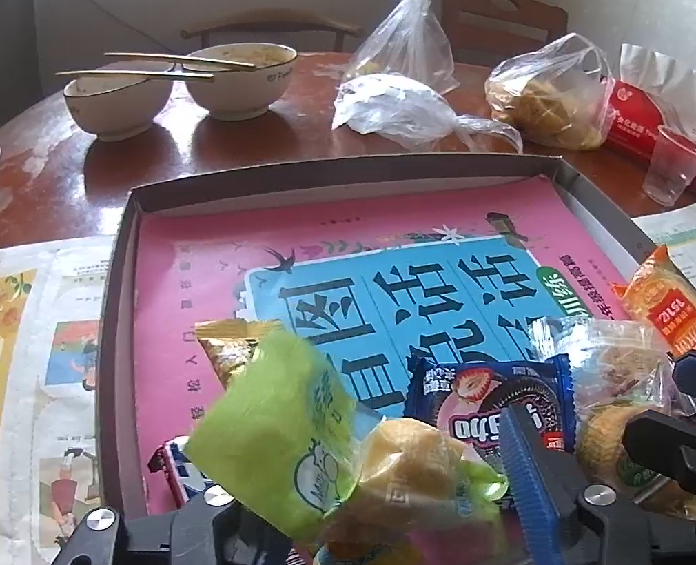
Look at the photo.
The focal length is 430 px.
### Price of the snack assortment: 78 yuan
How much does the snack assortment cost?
78 yuan

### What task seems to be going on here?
The gripper seems to be picking up or moving packaged snacks in a shallow box.

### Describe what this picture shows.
A shallow dark box with a pink and blue printed sheet and wrapped snacks sits on a table, with bowls, chopsticks and plastic bags behind it.

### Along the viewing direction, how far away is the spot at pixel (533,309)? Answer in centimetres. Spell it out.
Twenty-two centimetres.

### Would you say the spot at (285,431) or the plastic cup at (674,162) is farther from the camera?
The plastic cup.

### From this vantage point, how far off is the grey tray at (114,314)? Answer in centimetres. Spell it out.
Sixteen centimetres.

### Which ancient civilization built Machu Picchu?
The Inca

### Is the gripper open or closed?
The gripper looks open, with its jaws spread well apart.

